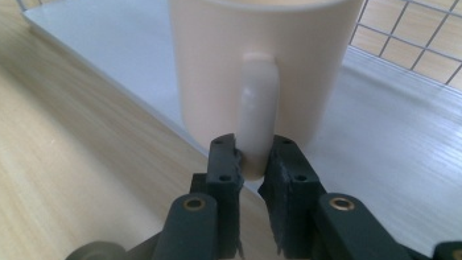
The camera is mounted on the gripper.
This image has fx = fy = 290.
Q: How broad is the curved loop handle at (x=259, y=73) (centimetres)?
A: 1.1
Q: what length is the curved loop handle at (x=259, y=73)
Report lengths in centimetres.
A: 4.3
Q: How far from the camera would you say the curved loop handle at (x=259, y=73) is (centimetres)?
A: 8.3
